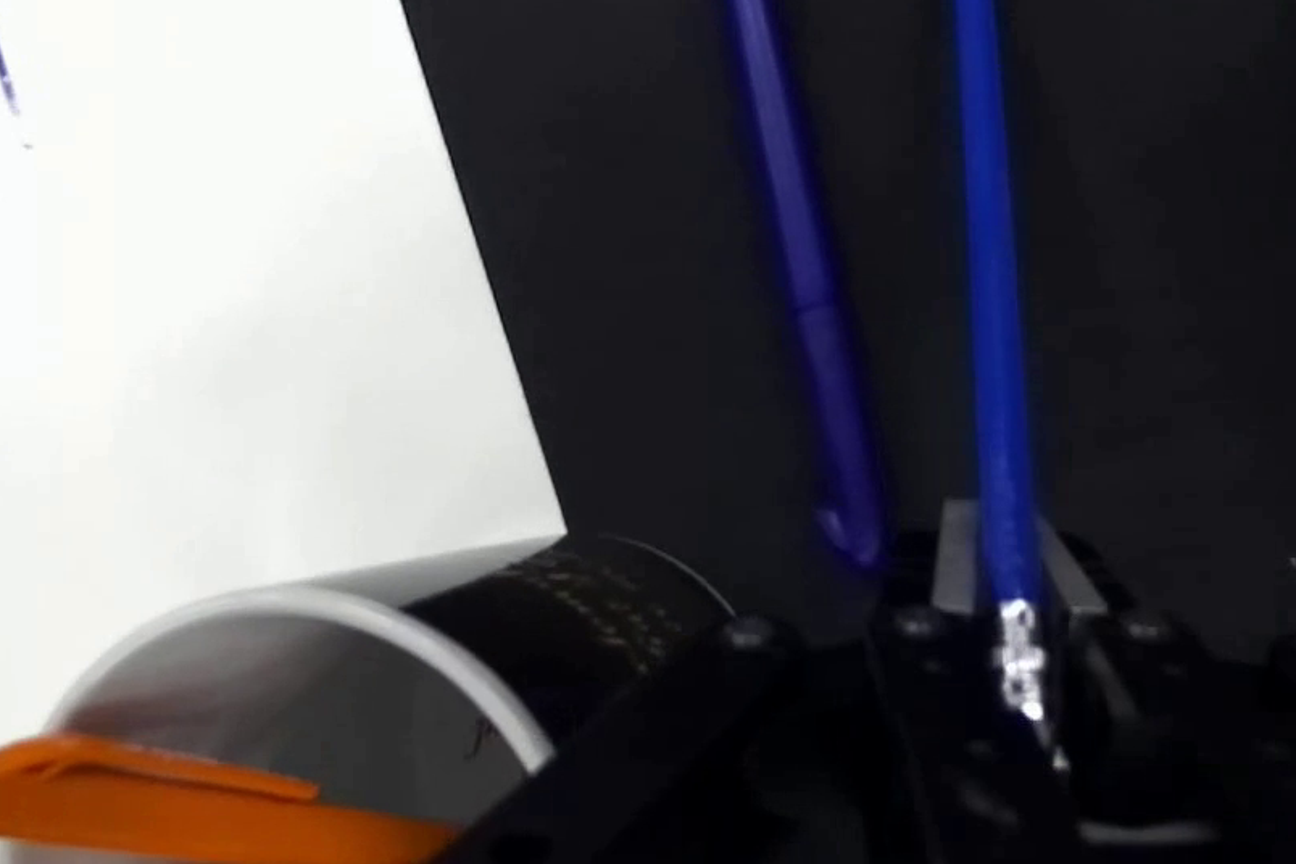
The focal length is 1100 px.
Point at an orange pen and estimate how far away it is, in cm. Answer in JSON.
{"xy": [191, 811], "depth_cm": 15.4}
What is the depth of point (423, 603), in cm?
15.1
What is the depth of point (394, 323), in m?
0.248
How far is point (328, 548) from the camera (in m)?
0.251
